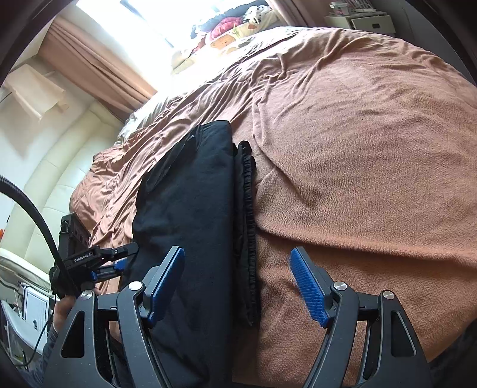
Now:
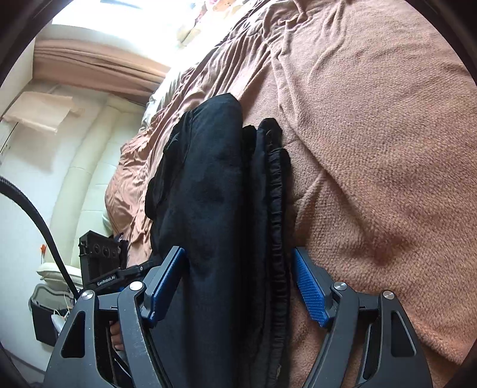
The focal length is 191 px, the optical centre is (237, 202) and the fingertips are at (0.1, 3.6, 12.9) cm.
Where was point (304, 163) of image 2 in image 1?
[264, 165]
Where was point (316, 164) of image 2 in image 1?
[271, 164]
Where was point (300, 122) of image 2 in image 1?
[264, 144]
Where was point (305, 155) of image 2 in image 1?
[265, 161]
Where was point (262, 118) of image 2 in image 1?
[240, 141]
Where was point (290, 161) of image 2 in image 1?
[255, 165]
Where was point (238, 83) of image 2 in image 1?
[224, 116]
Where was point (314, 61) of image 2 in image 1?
[280, 110]
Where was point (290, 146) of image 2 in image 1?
[257, 157]
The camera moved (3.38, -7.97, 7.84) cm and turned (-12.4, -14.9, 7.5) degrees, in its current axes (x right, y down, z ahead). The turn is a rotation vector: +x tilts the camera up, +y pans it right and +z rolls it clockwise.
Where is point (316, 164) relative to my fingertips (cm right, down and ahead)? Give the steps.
Same point in image 1: (271, 164)
Lens distortion: small
With the camera's turn undone = (271, 164) rotated by (12.4, 14.9, -7.5) degrees = (322, 104)
Disparity in y = 104 - 164 = -60 px
Pixels from centre = 104 - 202 = -98 px
Depth = (focal length · move down - pixels from centre · move ahead) / disparity = (191 · (-7.97) - (-98) · 7.84) / (-60) = (-1522.27 - (-768.32)) / (-60) = -753.95 / (-60) = 12.6 cm
Right of the camera ≈ 5.6 cm
Down from the camera ≈ -2.7 cm
Offset = (right, down, depth) - fingertips = (5.6, -2.7, 12.6) - (0.1, 3.6, 12.9) = (5.5, -6.3, -0.3) cm
If I closed now, would that point be between the fingertips? no
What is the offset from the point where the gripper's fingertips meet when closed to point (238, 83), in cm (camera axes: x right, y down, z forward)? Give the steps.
Same point in image 1: (224, 116)
Lens distortion: too large to triangulate
Estimated depth ≈ 24.2 cm
Right of the camera ≈ 0.1 cm
Down from the camera ≈ -17.4 cm
Offset = (right, down, depth) - fingertips = (0.1, -17.4, 24.2) - (0.1, 3.6, 12.9) = (0.0, -21.0, 11.3) cm
If I closed now, would that point be between the fingertips? no
